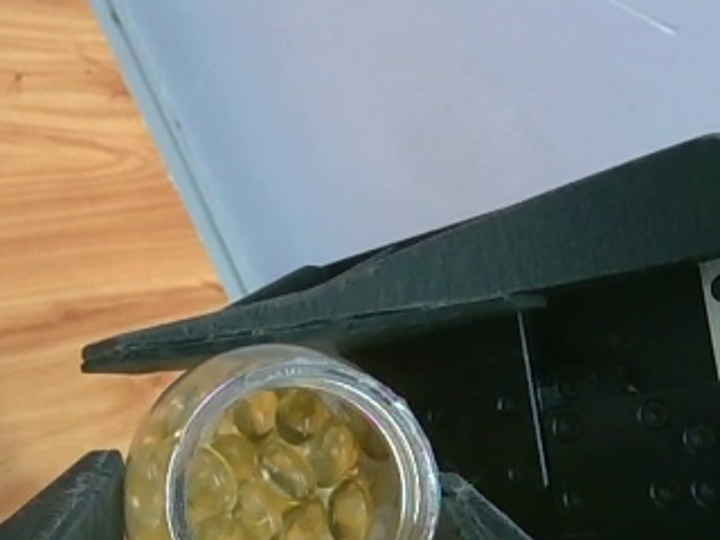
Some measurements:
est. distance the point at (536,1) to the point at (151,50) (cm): 34.0
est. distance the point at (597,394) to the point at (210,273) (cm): 49.8
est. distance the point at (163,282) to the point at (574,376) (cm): 46.0
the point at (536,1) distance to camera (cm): 61.4
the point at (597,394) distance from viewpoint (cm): 18.1
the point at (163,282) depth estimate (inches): 23.9
